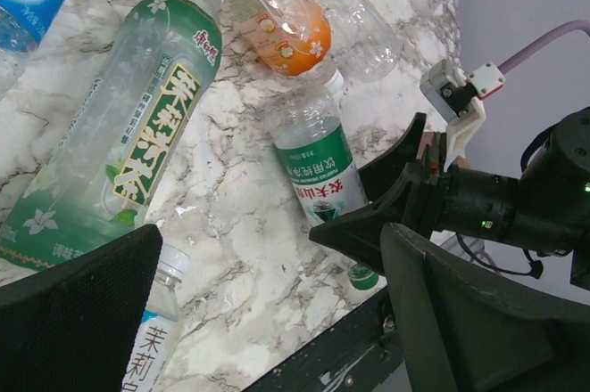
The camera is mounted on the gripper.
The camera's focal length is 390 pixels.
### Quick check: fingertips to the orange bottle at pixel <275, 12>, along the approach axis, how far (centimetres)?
~20.5 cm

